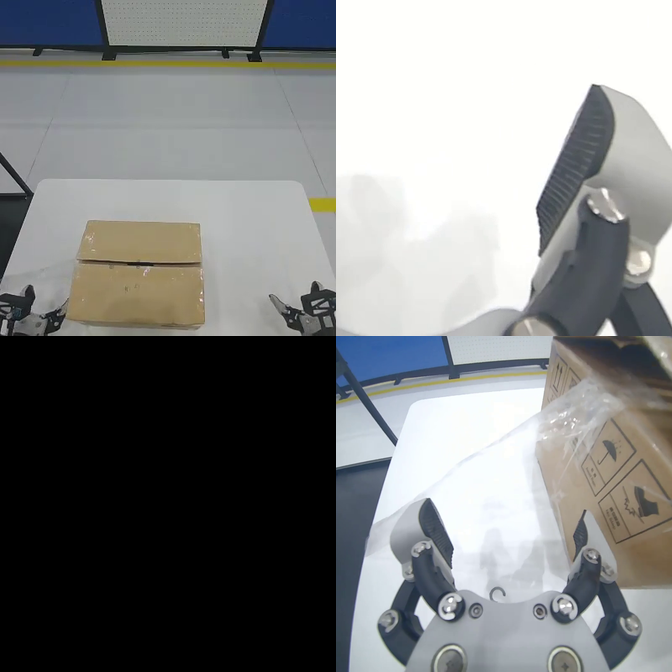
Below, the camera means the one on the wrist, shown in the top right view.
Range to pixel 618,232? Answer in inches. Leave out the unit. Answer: 3.2
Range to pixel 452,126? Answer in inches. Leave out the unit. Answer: 9.1
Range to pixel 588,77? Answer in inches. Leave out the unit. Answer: 10.4
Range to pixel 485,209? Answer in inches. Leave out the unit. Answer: 8.8
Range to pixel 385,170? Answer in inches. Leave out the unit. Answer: 8.3
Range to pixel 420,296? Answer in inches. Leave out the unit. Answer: 8.0
